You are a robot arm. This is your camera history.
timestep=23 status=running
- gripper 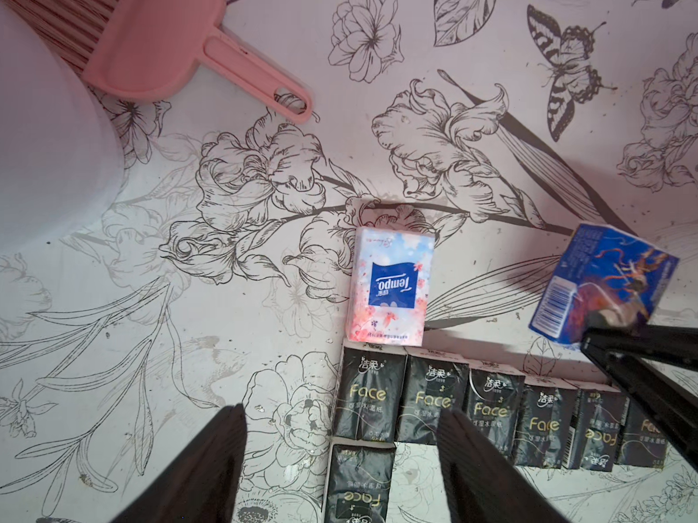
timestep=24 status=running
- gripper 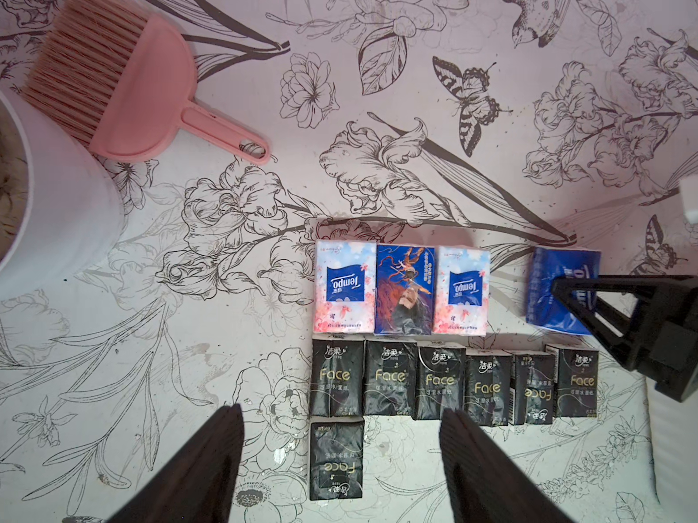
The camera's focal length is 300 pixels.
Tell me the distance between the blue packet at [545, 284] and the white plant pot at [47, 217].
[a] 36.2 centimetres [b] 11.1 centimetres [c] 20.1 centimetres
a
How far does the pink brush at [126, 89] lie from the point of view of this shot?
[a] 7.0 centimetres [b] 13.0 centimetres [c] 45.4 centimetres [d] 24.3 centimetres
d
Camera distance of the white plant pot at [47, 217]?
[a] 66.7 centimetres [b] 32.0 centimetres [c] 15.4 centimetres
c
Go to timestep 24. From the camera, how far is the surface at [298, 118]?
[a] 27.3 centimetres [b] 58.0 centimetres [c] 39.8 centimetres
a
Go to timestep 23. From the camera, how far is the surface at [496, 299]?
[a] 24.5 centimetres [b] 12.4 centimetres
a
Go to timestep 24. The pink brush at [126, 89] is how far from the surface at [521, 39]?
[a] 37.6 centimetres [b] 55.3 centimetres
a
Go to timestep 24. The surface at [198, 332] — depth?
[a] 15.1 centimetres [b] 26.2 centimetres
b
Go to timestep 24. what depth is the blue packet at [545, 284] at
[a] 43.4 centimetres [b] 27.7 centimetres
b
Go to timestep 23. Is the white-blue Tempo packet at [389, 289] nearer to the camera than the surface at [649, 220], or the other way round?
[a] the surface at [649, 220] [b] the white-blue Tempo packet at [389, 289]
b
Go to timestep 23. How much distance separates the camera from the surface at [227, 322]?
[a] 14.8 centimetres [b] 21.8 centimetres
b
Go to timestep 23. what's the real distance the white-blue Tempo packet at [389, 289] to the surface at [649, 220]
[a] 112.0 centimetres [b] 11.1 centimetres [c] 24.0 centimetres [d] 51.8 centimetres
c
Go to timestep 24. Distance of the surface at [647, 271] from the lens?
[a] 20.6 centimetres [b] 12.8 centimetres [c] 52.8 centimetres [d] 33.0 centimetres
d
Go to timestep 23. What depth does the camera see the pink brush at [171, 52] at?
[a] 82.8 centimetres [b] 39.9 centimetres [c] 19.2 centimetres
c
